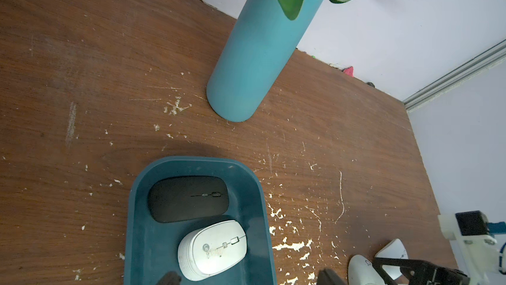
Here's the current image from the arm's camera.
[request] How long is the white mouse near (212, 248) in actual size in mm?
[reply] ~95 mm.
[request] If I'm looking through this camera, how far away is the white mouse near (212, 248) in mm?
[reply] ~254 mm.
